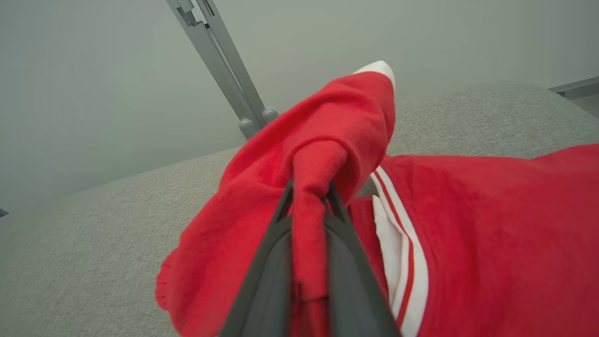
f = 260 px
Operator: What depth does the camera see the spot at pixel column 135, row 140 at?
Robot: 23.9 in
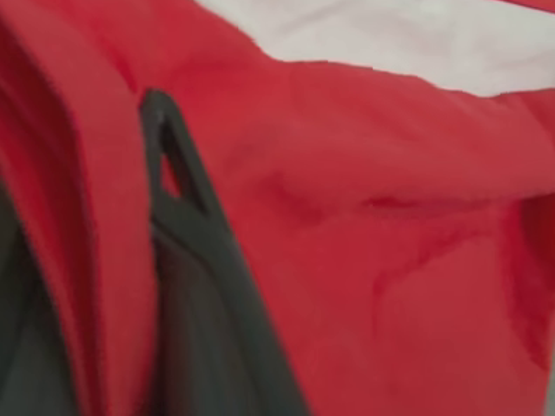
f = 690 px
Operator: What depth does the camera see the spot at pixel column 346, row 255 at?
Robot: 7.1 in
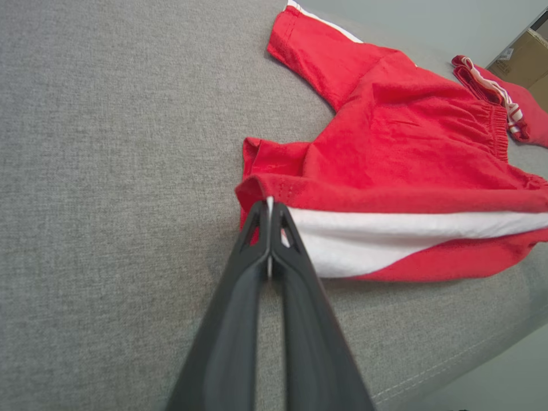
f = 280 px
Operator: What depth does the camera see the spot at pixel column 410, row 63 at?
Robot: 11.1 in
